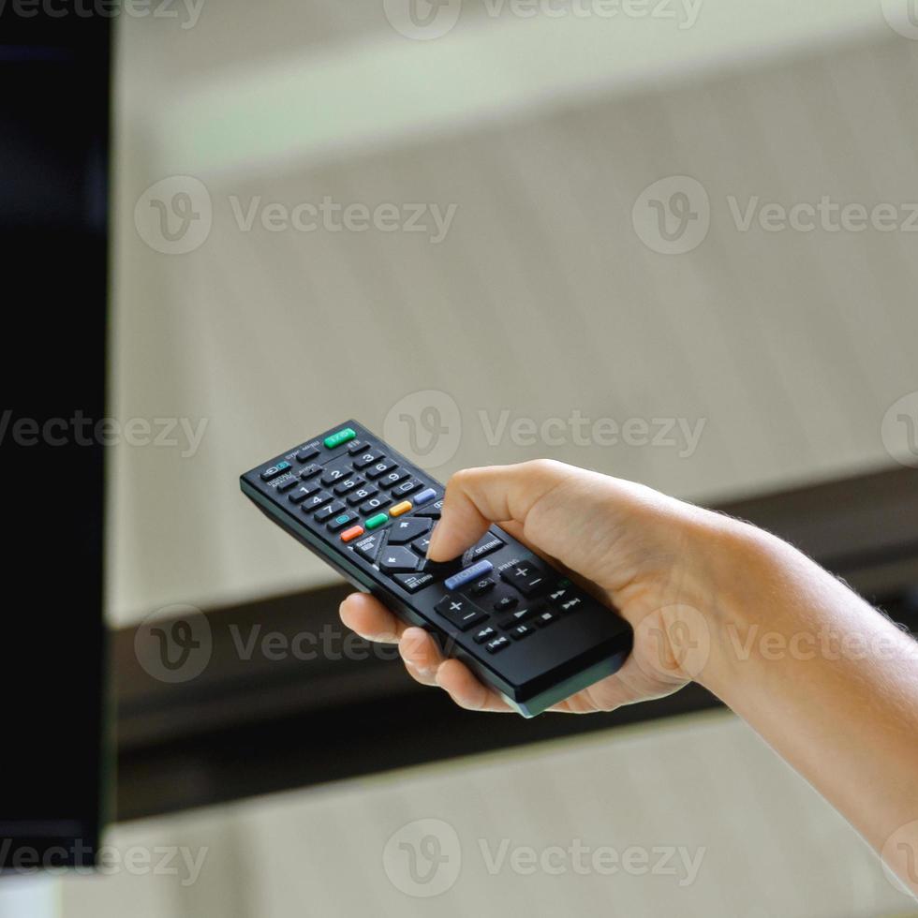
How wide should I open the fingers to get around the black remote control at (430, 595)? 4.7 cm
